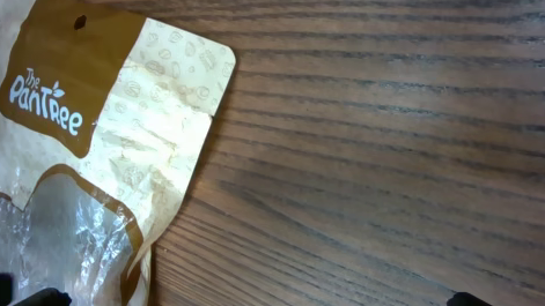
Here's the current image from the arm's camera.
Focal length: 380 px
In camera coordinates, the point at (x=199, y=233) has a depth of 183 mm.
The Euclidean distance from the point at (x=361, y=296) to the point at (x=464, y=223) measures 51 mm.
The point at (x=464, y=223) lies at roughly 129 mm from the camera.
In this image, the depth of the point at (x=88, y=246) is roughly 172 mm.
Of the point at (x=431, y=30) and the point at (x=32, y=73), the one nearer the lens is the point at (x=431, y=30).
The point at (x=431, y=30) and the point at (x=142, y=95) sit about 108 mm from each other.
